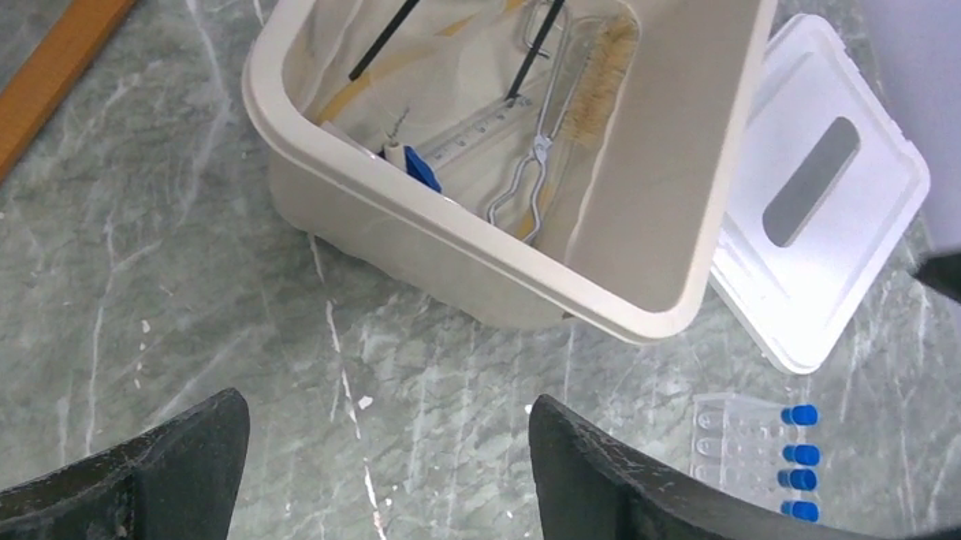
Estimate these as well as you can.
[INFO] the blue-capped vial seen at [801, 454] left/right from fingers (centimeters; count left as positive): -24.3
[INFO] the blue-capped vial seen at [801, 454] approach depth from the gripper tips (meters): 0.089
